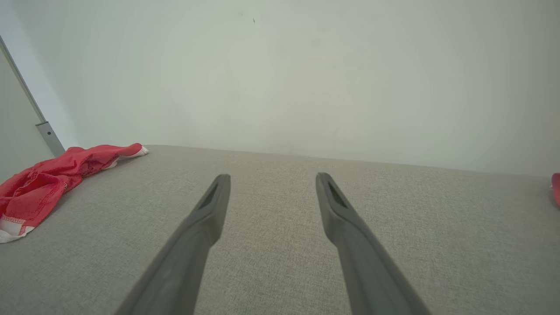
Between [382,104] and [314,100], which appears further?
[314,100]

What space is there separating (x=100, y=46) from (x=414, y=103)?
35.72 inches

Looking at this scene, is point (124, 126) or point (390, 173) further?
point (124, 126)

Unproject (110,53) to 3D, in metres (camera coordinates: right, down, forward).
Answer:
(-0.538, -0.378, 0.644)

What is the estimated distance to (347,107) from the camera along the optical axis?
475 mm

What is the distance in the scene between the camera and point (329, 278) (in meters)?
0.177

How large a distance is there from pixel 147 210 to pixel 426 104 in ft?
1.701

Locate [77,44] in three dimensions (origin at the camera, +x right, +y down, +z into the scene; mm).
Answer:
(-688, -436, 676)

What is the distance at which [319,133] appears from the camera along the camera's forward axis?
0.526 m

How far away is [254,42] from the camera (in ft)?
1.577

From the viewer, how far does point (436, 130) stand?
0.434 m

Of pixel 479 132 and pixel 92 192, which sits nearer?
pixel 92 192

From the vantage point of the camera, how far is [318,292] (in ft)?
0.555

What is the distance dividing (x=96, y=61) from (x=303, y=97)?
716 mm

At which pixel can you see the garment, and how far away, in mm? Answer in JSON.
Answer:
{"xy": [44, 180], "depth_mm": 330}

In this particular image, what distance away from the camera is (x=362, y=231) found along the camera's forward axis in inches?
2.95

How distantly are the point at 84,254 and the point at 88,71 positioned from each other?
0.810m

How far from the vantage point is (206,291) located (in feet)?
0.583
